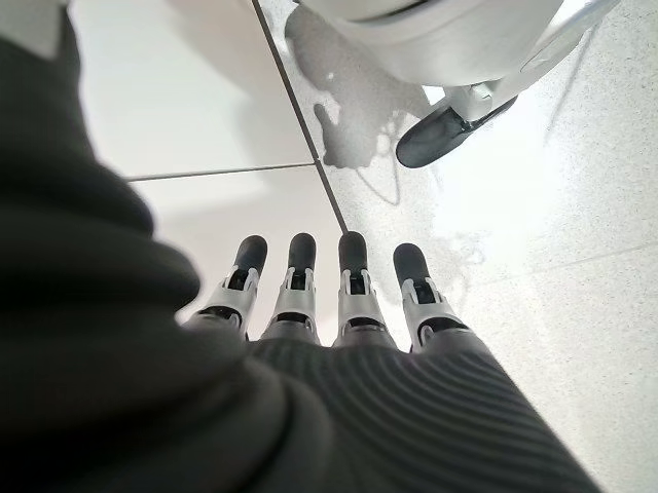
The range offset of the point at (386,105) beyond the point at (227,241) is 0.23 metres.
The photo places the point at (318,139) at a depth of 0.53 metres.
As far as I can tell, the point at (246,15) is 0.42 metres from the camera.
As the crow flies, the point at (386,105) to the point at (246,15) is 0.24 metres.
As far as I can tell, the point at (470,235) is 0.50 metres from the camera.
The range from the camera to the point at (385,155) is 0.51 metres.
The actual distance between the point at (470,235) and the point at (318,139) is close to 0.30 metres.
